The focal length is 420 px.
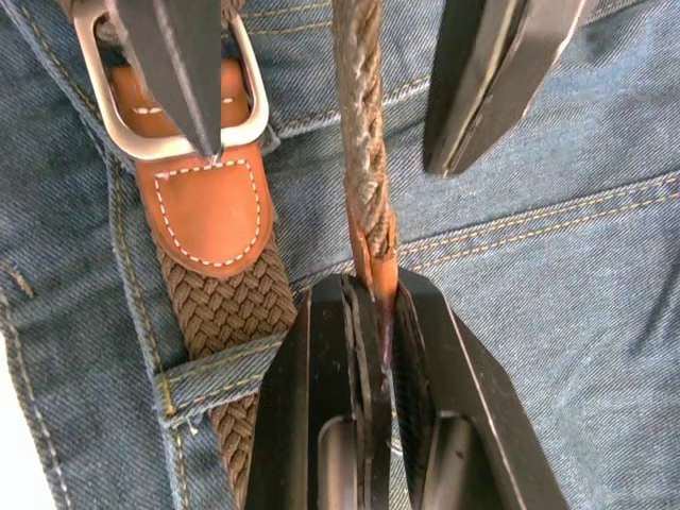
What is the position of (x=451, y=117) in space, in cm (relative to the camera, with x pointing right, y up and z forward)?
(1.9, 2.2, 7.0)

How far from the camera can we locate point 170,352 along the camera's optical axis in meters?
0.110

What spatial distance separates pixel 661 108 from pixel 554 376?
11.6 cm

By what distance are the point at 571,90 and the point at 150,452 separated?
0.633 ft

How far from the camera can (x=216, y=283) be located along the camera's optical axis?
0.115 m

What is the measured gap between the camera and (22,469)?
101mm

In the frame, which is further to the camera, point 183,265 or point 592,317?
point 592,317

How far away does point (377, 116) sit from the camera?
0.074 meters

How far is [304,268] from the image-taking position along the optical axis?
13.2 cm

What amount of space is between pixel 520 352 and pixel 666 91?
0.119m

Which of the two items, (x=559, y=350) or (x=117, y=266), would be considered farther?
(x=559, y=350)

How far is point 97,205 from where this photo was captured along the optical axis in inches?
4.55

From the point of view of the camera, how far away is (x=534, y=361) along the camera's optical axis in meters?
0.159

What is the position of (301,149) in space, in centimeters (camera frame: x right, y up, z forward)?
(-1.2, 3.3, 13.5)

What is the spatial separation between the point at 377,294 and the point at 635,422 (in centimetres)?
15.0

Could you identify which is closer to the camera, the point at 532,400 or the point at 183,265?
the point at 183,265

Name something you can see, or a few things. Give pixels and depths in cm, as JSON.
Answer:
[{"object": "braided belt", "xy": [361, 137], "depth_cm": 7.4}, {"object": "buckle", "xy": [172, 140], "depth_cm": 10.7}]

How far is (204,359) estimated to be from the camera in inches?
4.27
